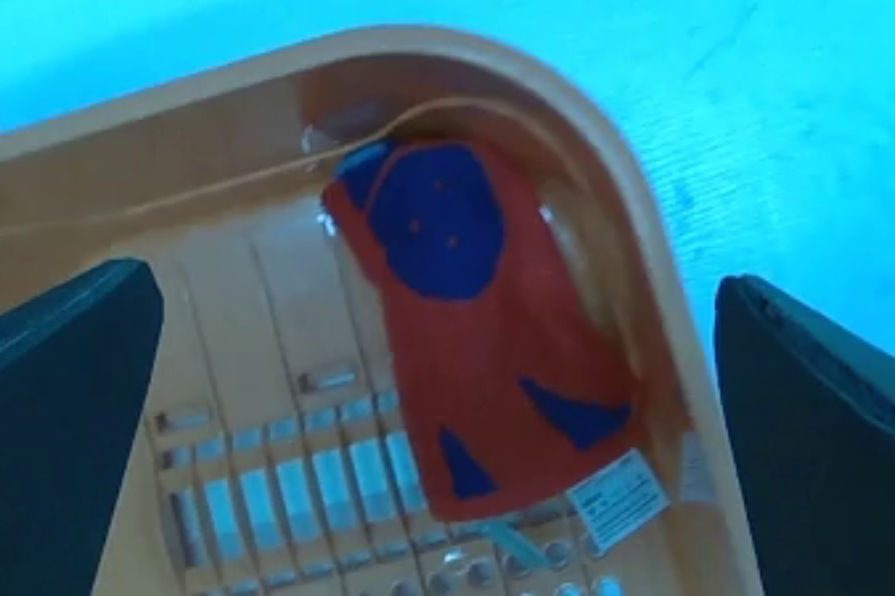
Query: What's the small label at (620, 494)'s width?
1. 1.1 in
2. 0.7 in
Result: 1
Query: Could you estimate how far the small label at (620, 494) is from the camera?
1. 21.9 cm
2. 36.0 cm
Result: 2
